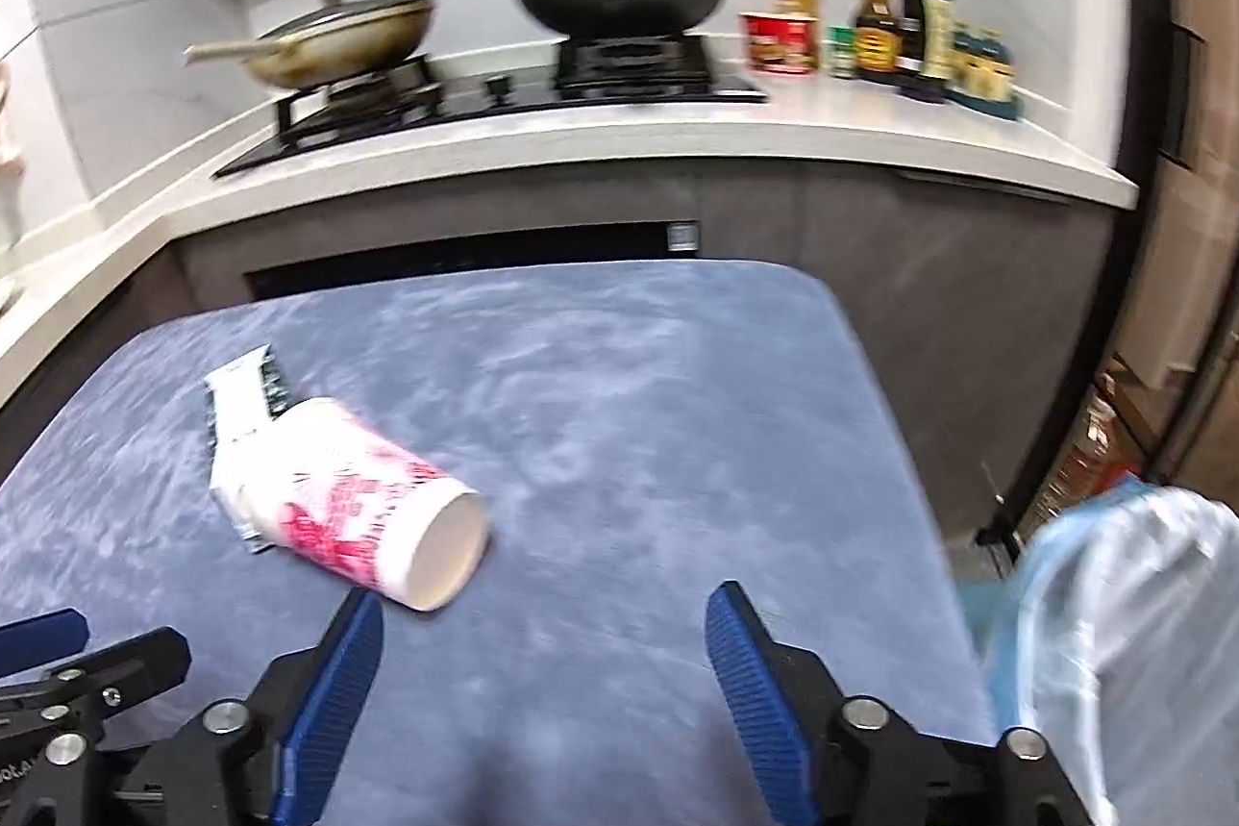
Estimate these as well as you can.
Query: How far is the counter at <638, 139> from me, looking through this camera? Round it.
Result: Approximately 56 cm.
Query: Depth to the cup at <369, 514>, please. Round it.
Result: Approximately 21 cm.
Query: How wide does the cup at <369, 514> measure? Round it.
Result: Approximately 6 cm.
